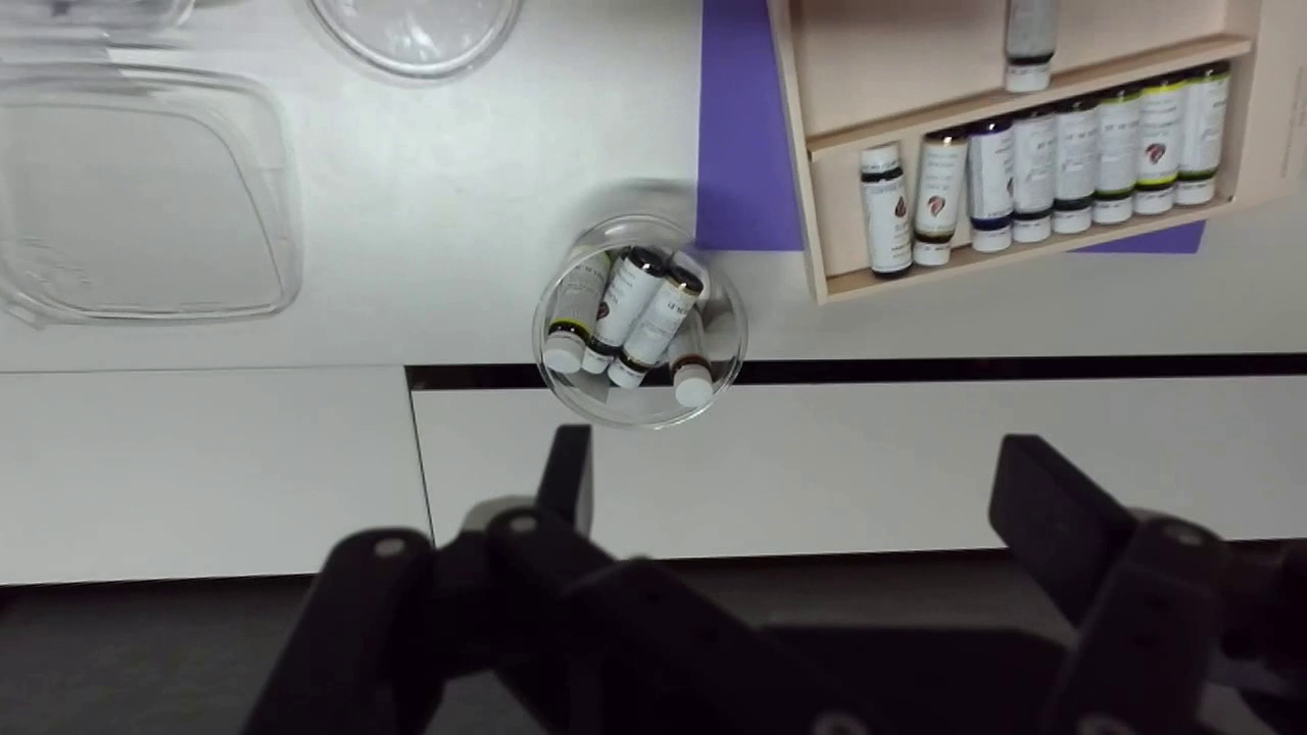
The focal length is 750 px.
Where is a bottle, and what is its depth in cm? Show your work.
Position in the image: (882, 169)
Endpoints: (879, 146), (893, 276)
Size in the image = √((893 - 879)² + (276 - 146)²) = 131 px
Physical size ≈ 7.7 cm
Distance = focal length × physical size / size in the image = 750 × 7.7 / 131 = 44.1 cm
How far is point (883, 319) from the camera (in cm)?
50.0
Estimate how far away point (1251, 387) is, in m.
0.546
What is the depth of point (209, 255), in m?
0.450
